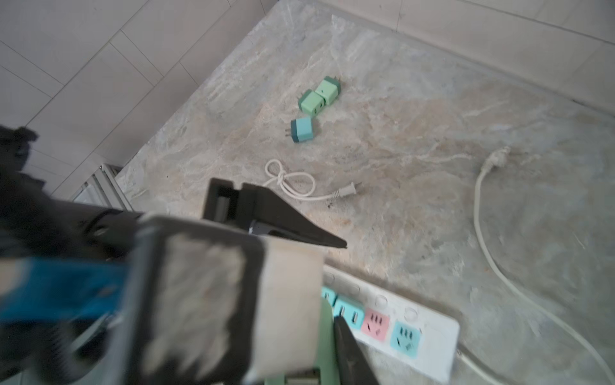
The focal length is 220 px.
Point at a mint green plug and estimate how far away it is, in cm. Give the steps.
Location: (310, 102)
Edges: (302, 95), (320, 110)
Span in the image = √((320 - 302)² + (110 - 95)²) = 23 px
Physical span ≈ 5.3 cm
Depth = focal length × physical span / span in the image = 220 × 5.3 / 23 = 50.7 cm
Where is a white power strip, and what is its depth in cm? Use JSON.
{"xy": [436, 326], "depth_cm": 32.6}
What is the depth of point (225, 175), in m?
0.515
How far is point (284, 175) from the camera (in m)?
0.473
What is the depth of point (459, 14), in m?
0.404
